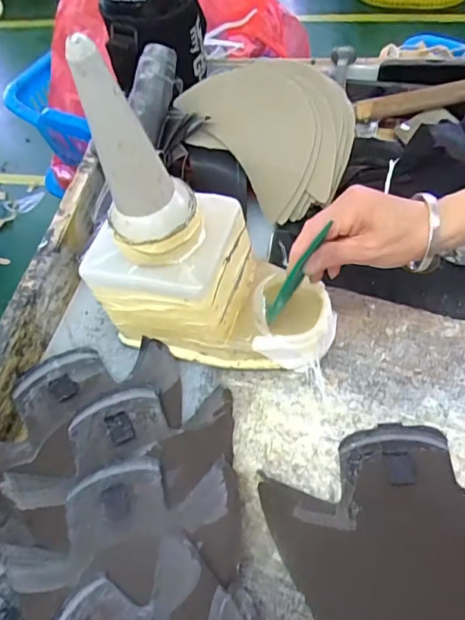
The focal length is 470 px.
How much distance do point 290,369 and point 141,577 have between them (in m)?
0.214

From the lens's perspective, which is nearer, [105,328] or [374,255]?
[374,255]

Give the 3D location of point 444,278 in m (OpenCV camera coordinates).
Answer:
(0.218, -0.032, 0.479)

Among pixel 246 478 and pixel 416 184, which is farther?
pixel 416 184

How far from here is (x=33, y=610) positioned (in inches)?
14.66

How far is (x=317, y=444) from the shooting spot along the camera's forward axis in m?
0.393

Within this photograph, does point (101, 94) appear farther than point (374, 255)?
No

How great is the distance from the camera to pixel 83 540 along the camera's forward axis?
1.250 feet

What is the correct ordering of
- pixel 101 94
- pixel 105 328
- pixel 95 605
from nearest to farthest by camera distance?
pixel 101 94, pixel 95 605, pixel 105 328

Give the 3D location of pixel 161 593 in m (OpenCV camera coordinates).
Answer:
(-0.054, 0.214, 0.338)

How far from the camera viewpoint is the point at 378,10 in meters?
2.263

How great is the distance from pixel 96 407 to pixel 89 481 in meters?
0.068

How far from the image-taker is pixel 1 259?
172.9 cm

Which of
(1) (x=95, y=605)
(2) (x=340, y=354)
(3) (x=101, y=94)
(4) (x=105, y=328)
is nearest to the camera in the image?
(3) (x=101, y=94)

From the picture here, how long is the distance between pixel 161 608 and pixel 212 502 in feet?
0.271

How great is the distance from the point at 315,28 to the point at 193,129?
2182 mm

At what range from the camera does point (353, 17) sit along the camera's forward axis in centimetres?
232.7

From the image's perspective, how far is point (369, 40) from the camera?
7.654ft

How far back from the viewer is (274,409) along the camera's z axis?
1.362ft

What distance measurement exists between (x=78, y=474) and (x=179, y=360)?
139 millimetres

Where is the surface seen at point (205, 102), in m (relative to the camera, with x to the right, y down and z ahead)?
(-0.028, -0.223, 0.522)

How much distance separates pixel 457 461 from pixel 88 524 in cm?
31.3

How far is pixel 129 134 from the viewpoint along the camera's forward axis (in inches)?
11.87
